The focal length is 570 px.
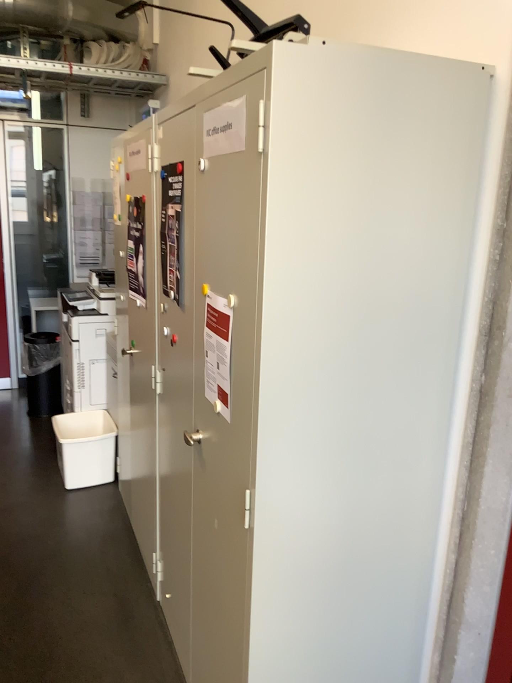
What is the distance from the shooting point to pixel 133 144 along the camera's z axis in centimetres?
223

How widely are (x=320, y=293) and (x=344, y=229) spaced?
0.45 feet

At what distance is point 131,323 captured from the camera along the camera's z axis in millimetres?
2500

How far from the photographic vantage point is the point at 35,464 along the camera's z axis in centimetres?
348

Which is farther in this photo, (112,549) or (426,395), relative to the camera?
(112,549)

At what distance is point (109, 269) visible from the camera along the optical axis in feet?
15.9

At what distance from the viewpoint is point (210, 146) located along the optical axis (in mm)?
1381

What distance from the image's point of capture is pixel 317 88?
107 cm

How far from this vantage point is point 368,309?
1223 mm

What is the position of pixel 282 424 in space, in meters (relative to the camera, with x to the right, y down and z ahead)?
(0.06, 0.19, 1.21)

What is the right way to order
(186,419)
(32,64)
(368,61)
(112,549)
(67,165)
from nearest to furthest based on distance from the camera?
1. (368,61)
2. (186,419)
3. (112,549)
4. (32,64)
5. (67,165)

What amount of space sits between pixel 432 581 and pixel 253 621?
1.62ft

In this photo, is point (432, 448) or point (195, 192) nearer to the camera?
point (432, 448)

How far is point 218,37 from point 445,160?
189cm

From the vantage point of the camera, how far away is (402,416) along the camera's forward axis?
1.32 metres

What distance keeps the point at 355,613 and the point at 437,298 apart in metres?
0.80

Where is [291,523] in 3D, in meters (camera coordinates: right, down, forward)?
(0.08, 0.42, 1.27)

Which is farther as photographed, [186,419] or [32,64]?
[32,64]

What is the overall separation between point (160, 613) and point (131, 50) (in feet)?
11.0

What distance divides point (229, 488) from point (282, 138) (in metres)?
0.81

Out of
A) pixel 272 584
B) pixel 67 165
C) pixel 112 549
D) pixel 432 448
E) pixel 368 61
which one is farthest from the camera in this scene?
pixel 67 165

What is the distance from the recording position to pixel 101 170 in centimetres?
474

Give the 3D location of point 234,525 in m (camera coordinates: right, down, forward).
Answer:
(-0.05, 0.46, 1.37)
